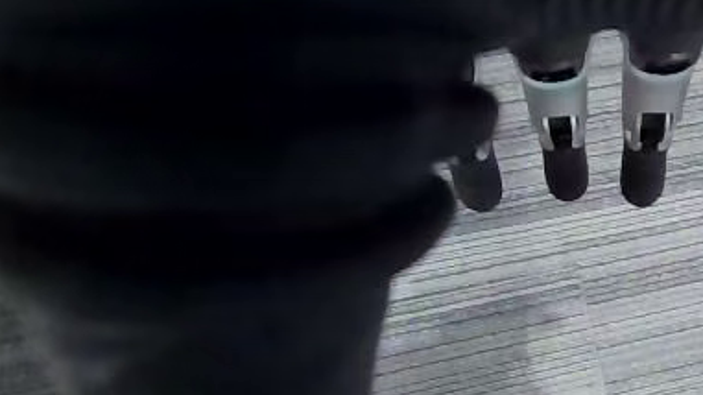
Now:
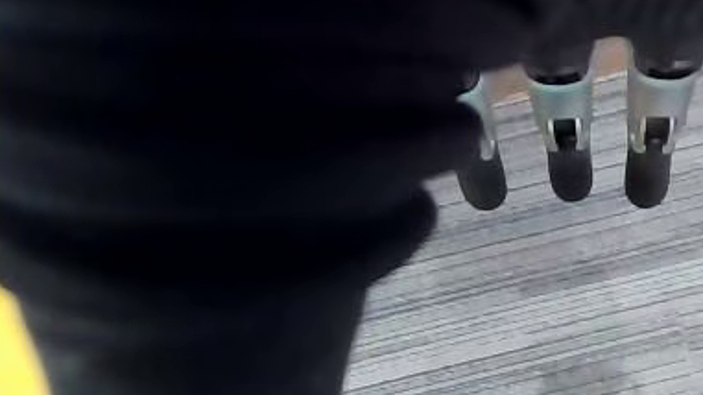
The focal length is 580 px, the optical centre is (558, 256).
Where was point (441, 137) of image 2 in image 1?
on the gripper
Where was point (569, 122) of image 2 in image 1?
on the gripper
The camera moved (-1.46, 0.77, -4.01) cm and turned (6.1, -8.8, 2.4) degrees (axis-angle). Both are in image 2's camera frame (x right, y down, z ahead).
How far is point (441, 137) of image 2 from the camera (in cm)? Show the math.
Match in image 1: it moves with the camera, so can't triangulate
Estimated depth ≈ 6.7 cm
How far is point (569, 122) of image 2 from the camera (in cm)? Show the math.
Match in image 1: it moves with the camera, so can't triangulate
Estimated depth ≈ 16.7 cm
